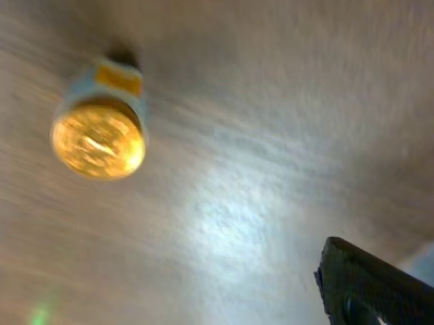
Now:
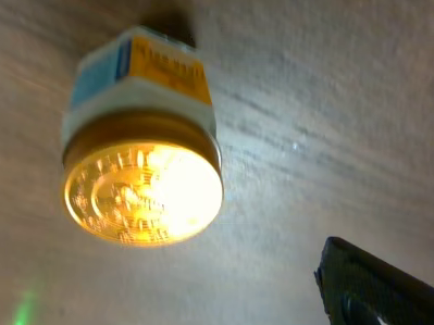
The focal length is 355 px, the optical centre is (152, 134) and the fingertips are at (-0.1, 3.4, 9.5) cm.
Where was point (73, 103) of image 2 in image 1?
[64, 100]
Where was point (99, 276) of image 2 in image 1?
[99, 255]
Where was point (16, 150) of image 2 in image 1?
[33, 143]
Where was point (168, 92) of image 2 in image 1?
[114, 89]
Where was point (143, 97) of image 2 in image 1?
[99, 91]
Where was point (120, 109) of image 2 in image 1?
[87, 98]
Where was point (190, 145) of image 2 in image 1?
[125, 114]
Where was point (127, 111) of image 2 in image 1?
[92, 98]
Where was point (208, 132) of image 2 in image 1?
[137, 112]
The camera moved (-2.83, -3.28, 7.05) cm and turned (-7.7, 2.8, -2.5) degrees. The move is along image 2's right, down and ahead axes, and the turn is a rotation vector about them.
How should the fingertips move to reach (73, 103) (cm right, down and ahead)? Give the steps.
Same point in image 1: (64, 100)
Lens distortion: small
Corrected for the turn = (64, 100) rotated by (7.7, -2.8, 2.5) degrees = (46, 46)
Disparity in y = 46 - 103 = -57 px
Pixels from centre = 46 - 134 = -88 px
Depth = (focal length · move down - pixels from centre · move ahead) / disparity = (355 · (-3.28) - (-88) · 7.05) / (-57) = (-1164.4 - (-620.4)) / (-57) = -544 / (-57) = 9.5 cm
Right of the camera = (x - centre x) · depth / focal length = (73 - 152) · 9.5 / 355 = -2.1 cm
Down from the camera = (y - centre y) · depth / focal length = (103 - 134) · 9.5 / 355 = -0.8 cm
From the fingertips = (right, down, depth) - fingertips = (-2.1, -0.8, 9.5) - (-0.1, 3.4, 9.5) = (-2.0, -4.2, 0.0) cm
Is that point where the fingertips would close? no
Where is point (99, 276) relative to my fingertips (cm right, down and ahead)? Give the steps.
Same point in image 1: (99, 255)
Lens distortion: small
Corrected for the turn = (99, 255) rotated by (7.7, -2.8, 2.5) degrees = (79, 202)
Disparity in y = 202 - 276 = -74 px
Pixels from centre = 202 - 134 = 68 px
Depth = (focal length · move down - pixels from centre · move ahead) / disparity = (355 · (-3.28) - 68 · 7.05) / (-74) = (-1164.4 - 479.4) / (-74) = -1643.8 / (-74) = 22.2 cm
Right of the camera = (x - centre x) · depth / focal length = (99 - 152) · 22.2 / 355 = -3.3 cm
Down from the camera = (y - centre y) · depth / focal length = (276 - 134) · 22.2 / 355 = 8.9 cm
From the fingertips = (right, down, depth) - fingertips = (-3.3, 8.9, 22.2) - (-0.1, 3.4, 9.5) = (-3.2, 5.5, 12.7) cm
Is that point where the fingertips would close? no
